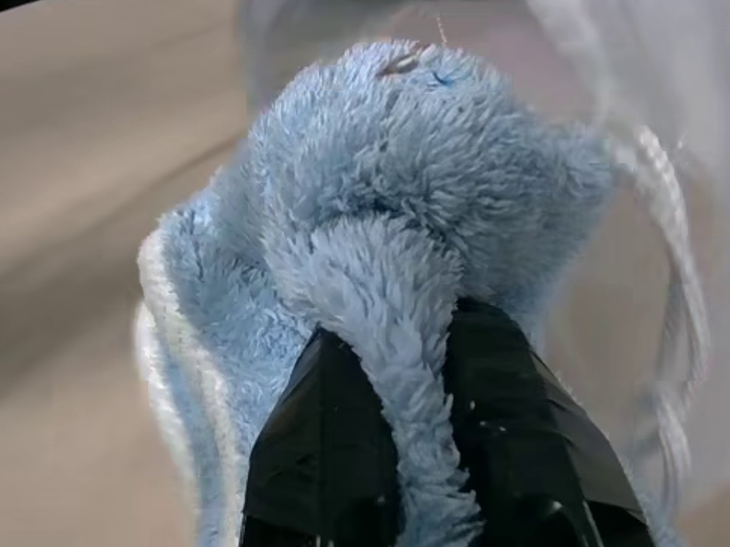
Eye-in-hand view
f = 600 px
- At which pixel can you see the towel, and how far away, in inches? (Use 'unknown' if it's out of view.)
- x=389, y=201, 3.1 in
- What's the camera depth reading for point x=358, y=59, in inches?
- 3.3 in.
